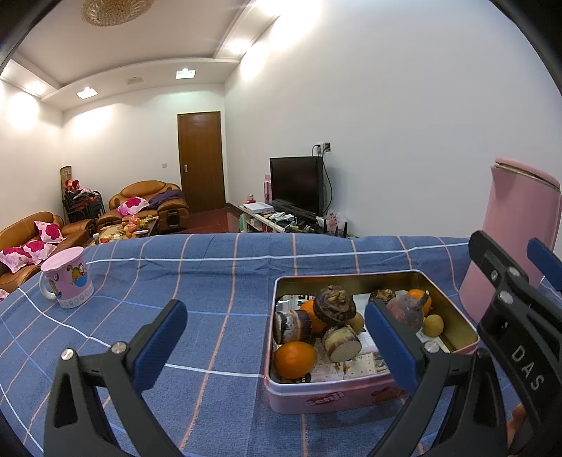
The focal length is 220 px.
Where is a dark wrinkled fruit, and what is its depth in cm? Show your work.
Pixel: (334, 305)
Endpoints: (321, 320), (347, 292)
Span in pixels = sqrt((347 - 321)**2 + (320 - 292)**2) = 38 px
True span ~ 3.4 cm
Distance = focal length * true span / span in pixels = 220 * 3.4 / 38 = 19.7 cm
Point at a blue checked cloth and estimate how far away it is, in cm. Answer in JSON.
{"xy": [207, 396], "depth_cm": 14.7}
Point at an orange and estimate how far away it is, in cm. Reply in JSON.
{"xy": [295, 357], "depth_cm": 16.0}
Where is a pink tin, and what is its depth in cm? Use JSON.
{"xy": [334, 394], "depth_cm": 11.8}
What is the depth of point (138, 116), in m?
3.054
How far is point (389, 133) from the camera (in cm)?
101.6
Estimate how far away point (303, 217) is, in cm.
167.1
